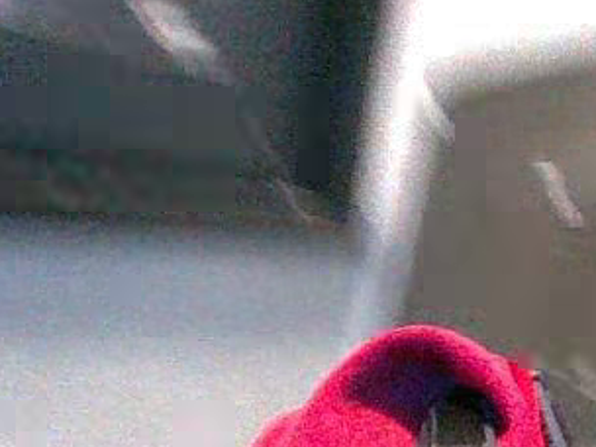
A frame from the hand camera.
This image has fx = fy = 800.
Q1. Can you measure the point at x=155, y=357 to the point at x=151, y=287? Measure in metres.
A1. 0.045 metres.

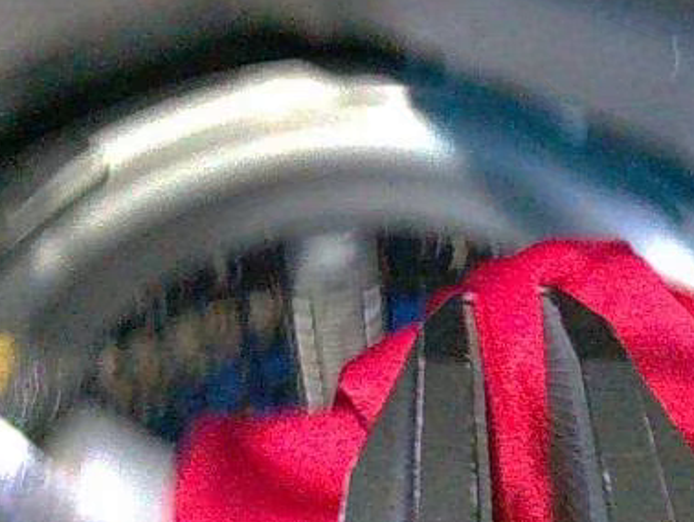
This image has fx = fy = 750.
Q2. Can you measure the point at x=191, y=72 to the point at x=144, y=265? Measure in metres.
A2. 0.125 metres.

